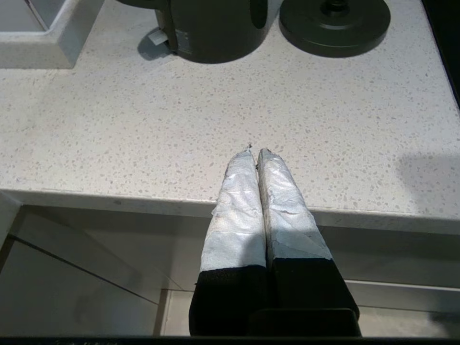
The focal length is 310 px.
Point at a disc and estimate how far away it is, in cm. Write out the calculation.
Position in the image: (335, 24)
Opposite edges: (281, 28), (387, 28)
Apparent size = 387 - 281 = 106 px
Real size ≈ 13.1 cm
Distance from the camera = focal length × real size / apparent size = 310 × 13.1 / 106 = 38.3 cm
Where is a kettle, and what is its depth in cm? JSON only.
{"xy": [213, 28], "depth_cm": 34.2}
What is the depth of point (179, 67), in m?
0.406
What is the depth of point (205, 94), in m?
0.376
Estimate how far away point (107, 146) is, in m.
0.347
